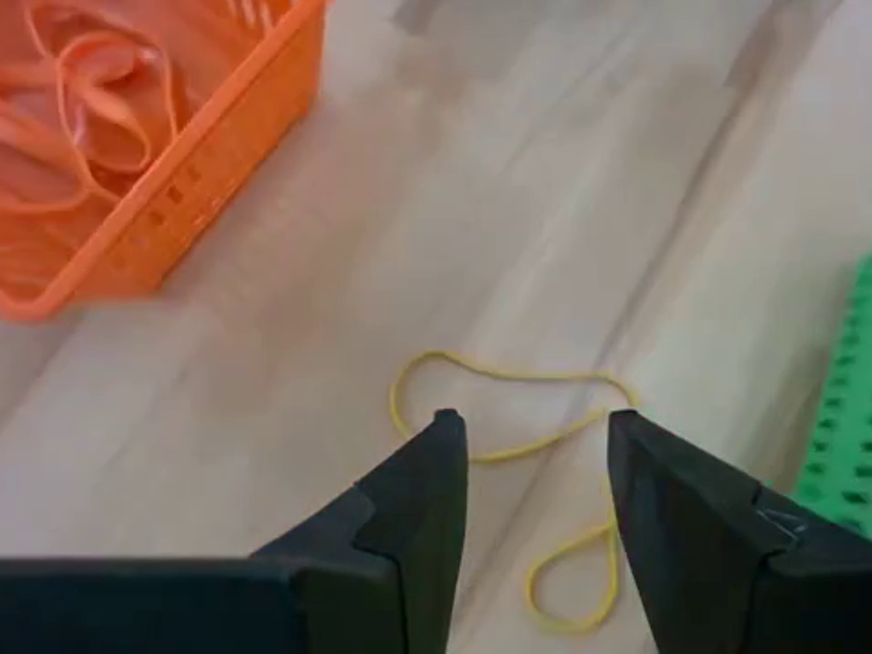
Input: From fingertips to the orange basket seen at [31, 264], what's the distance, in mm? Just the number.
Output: 133
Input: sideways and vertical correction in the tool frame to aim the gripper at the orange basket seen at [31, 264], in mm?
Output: left: 123; up: 22
